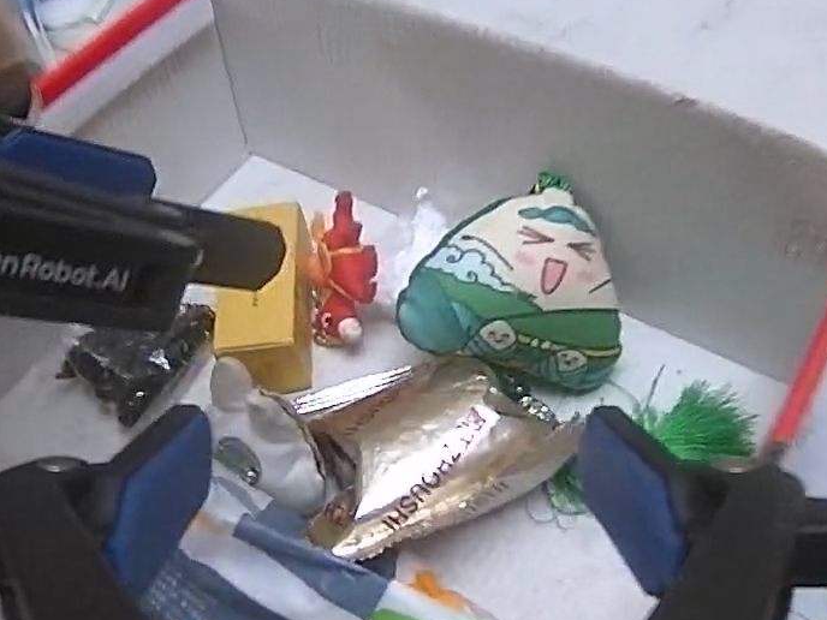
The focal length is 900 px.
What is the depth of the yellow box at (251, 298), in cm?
32.9
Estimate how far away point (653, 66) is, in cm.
44.3
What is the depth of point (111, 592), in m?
0.068
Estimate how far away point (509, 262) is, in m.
0.290
